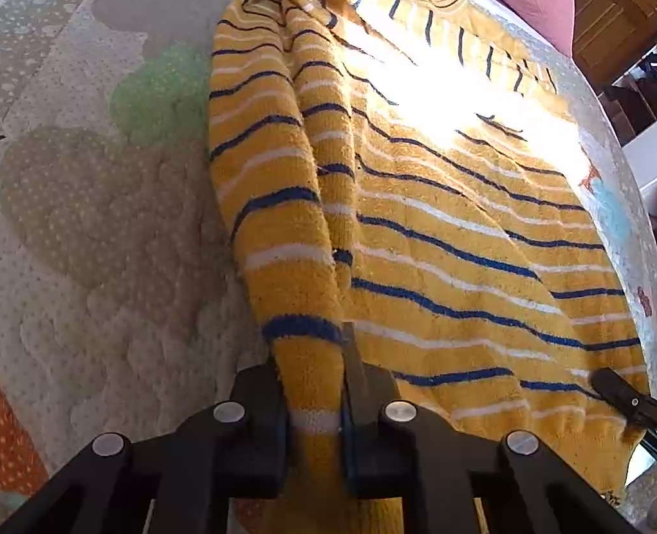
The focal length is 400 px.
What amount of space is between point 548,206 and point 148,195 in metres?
0.299

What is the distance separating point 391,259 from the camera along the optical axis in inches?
7.28

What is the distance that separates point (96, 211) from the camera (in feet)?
0.486

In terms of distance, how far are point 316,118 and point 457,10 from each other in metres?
0.352

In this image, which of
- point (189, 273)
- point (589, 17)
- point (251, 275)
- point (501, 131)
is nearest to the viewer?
point (251, 275)

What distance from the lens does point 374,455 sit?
0.246 feet

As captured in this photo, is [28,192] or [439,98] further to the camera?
[439,98]

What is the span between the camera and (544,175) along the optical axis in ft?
1.050

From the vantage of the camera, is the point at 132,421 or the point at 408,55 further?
the point at 408,55

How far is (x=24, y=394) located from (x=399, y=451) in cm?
13.1

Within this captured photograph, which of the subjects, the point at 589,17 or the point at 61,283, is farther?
the point at 589,17

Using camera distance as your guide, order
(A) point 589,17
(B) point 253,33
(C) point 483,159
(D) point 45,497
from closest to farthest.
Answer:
1. (D) point 45,497
2. (B) point 253,33
3. (C) point 483,159
4. (A) point 589,17

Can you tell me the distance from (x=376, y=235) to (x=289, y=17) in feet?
0.542

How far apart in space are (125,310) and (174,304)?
0.021 meters

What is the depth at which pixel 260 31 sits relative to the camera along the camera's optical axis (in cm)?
21.0

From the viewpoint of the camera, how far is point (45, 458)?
10.8 cm

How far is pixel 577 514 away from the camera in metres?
0.051

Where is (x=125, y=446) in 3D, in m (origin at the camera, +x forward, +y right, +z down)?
(0.066, -0.040, 0.037)

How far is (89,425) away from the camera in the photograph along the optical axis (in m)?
0.120

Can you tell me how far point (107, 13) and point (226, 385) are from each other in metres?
0.247

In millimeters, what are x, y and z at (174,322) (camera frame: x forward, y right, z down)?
(148, -61, 23)

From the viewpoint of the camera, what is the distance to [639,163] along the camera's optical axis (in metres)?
1.334

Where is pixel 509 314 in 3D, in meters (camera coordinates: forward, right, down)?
(0.210, 0.103, 0.029)
